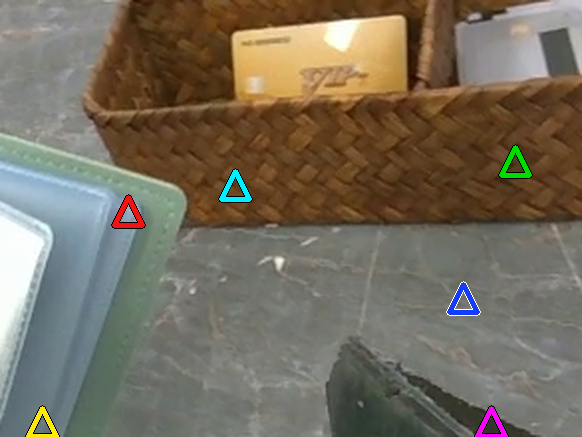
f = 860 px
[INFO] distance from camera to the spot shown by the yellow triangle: 7.7 in.
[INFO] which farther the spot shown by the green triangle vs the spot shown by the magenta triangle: The spot shown by the green triangle.
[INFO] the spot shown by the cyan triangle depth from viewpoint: 15.7 in.
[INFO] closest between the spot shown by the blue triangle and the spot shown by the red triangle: The spot shown by the red triangle.
